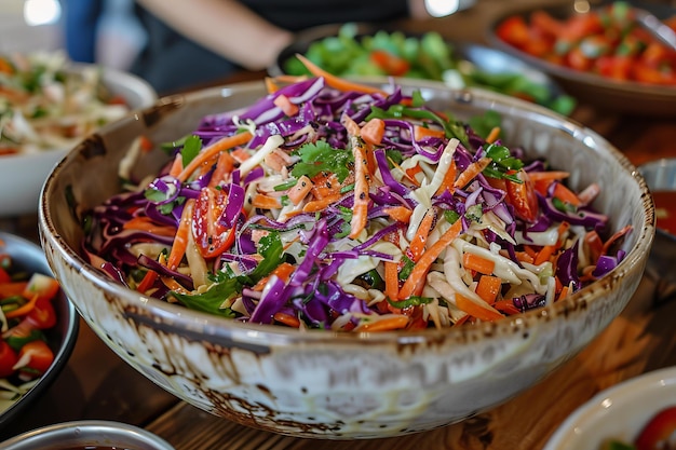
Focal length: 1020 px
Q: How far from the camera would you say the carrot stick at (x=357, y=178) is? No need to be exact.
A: ~52 centimetres.
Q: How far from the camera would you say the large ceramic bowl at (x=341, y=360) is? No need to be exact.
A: ~42 centimetres.
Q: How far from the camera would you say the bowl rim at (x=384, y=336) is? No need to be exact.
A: ~43 centimetres.
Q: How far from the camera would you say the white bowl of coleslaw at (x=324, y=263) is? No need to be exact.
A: ~51 centimetres.
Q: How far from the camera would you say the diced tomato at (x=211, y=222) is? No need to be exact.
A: ~54 centimetres.
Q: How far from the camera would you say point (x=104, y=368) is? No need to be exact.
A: ~58 centimetres.
